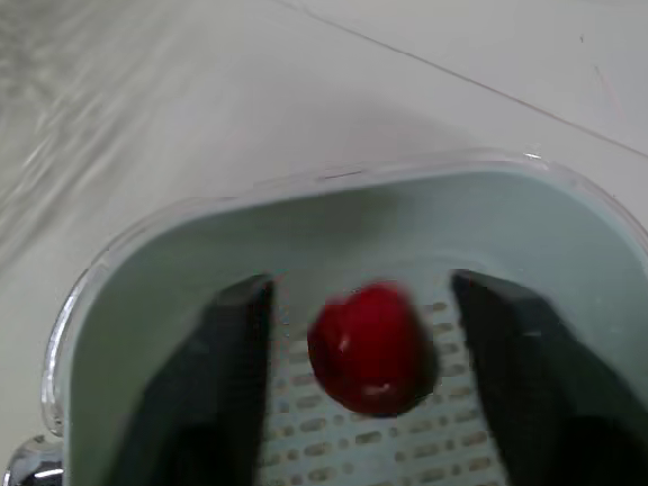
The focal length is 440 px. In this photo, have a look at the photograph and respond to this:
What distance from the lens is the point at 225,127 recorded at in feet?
0.677

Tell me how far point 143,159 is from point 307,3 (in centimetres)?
12.1

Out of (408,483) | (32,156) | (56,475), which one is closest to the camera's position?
(56,475)

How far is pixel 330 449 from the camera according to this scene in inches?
5.61

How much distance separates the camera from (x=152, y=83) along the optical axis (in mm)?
215

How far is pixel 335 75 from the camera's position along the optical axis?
21.9 cm

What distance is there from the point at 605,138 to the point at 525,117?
38mm

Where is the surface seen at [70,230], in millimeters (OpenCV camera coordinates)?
(-106, -5, 186)

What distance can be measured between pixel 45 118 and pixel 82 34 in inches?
2.08

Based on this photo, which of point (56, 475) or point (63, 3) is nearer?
point (56, 475)

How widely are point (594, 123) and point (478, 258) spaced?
10.9cm

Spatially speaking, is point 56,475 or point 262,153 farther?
point 262,153

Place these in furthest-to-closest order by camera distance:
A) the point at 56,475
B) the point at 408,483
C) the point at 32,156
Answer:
the point at 32,156, the point at 408,483, the point at 56,475

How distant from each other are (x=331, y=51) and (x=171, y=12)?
8.7 cm

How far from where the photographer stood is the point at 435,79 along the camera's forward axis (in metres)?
0.219

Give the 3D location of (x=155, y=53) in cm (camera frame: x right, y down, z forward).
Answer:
(-8.4, -9.4, 22.2)

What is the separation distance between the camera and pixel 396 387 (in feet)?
0.292

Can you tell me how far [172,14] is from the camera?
232 mm

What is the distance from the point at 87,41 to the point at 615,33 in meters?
0.273

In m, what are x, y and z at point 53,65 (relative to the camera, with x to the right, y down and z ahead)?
(-0.133, -0.087, 0.219)

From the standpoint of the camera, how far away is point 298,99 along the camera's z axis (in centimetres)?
21.3

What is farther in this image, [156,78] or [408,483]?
[156,78]

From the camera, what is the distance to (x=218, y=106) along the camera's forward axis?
0.211 meters
